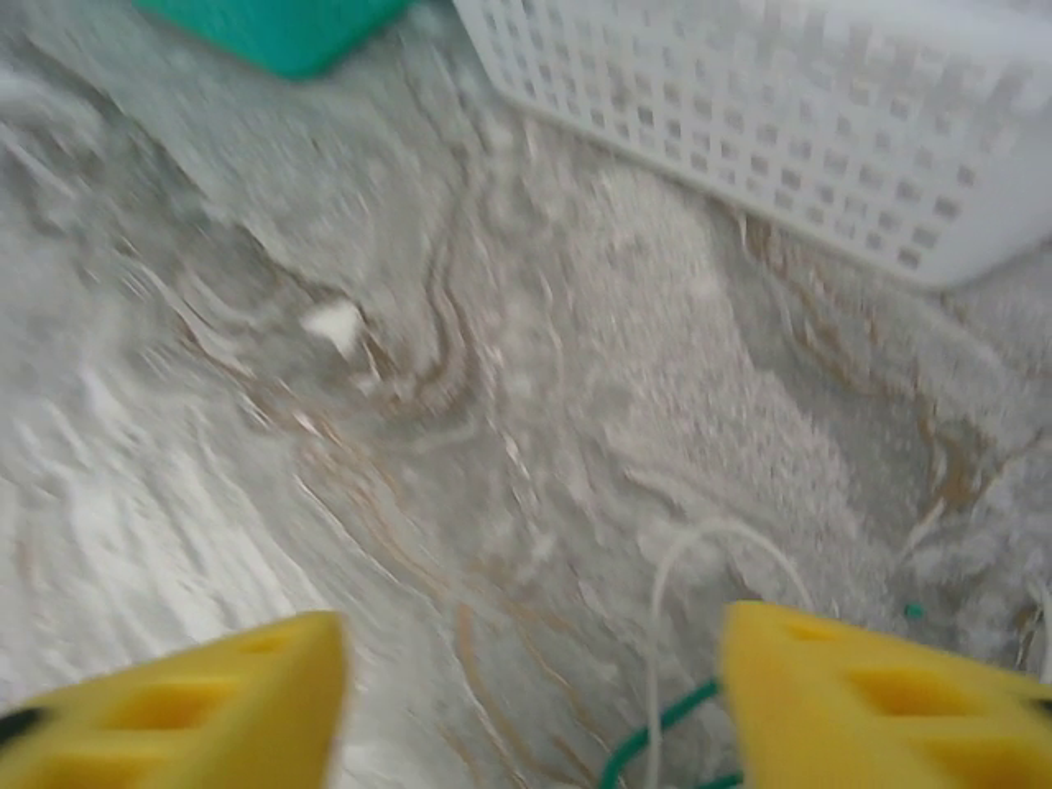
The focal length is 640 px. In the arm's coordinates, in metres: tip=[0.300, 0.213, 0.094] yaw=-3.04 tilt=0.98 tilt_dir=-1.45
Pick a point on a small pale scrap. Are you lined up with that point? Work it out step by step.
Small pale scrap: pixel (334, 322)
Where the gripper would land, going straight down: (548, 697)
Gap right in the image ≈ -0.069 m
Gap up in the image ≈ 0.118 m
Image right, in the arm's axes = (cos(yaw), sin(yaw)) = (cos(-3.04), sin(-3.04)) = (-0.995, -0.101)
Image up, in the arm's axes = (-sin(yaw), cos(yaw)) = (0.101, -0.995)
Move = gap right * image right + gap up * image up = -0.069 * (-0.995, -0.101) + 0.118 * (0.101, -0.995) = (0.081, -0.110) m
Target = tip + move = (0.300, 0.213) + (0.081, -0.110) = (0.381, 0.103) m
Distance to move = sqrt(0.081^2 + (-0.110)^2) = 0.137 m
Lined up (within 0.02 m)? 0.137 >= 0.02, so no
